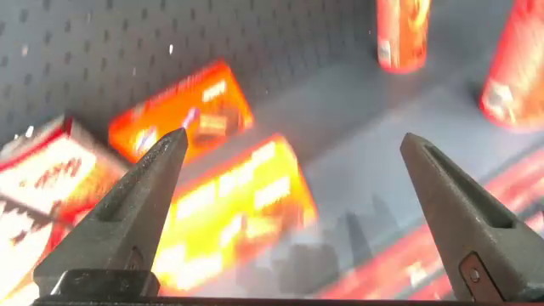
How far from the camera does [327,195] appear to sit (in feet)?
1.063

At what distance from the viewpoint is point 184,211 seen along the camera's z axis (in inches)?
9.32

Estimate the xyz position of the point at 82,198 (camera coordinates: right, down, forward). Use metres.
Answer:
(-0.256, 0.058, 0.369)

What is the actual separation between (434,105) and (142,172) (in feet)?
1.219

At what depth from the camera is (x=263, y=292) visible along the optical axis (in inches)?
10.96

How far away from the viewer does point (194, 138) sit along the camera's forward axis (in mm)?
406

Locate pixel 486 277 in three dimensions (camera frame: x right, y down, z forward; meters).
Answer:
(0.054, 0.031, 0.070)

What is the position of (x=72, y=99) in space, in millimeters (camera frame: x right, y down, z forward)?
(-248, -69, 342)

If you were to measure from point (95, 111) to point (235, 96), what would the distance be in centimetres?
18.6

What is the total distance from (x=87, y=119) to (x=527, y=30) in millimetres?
486

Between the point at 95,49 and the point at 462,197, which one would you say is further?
the point at 95,49

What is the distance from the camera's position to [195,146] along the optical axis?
417 millimetres

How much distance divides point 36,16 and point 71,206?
231 mm

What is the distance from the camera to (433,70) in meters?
0.392

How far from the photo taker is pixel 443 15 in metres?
0.462

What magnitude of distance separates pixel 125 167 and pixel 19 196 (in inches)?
4.80

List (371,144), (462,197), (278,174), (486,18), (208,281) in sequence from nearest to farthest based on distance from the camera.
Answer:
(462,197) → (278,174) → (208,281) → (371,144) → (486,18)

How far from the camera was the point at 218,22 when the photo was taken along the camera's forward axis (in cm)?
36.2

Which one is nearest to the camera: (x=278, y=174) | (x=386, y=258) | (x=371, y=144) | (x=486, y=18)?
(x=278, y=174)

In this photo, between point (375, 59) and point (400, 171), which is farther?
point (375, 59)

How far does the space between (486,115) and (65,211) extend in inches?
21.48

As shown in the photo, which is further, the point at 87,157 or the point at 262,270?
the point at 87,157

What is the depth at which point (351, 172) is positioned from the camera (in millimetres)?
332
